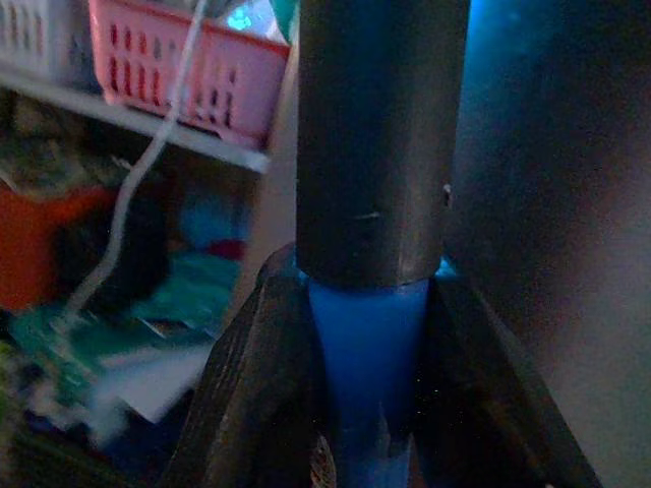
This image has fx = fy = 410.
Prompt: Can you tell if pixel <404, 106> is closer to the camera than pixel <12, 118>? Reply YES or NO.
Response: YES

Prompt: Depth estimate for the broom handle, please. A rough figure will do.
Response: Along the camera's viewing axis, the broom handle is 57 millimetres out.

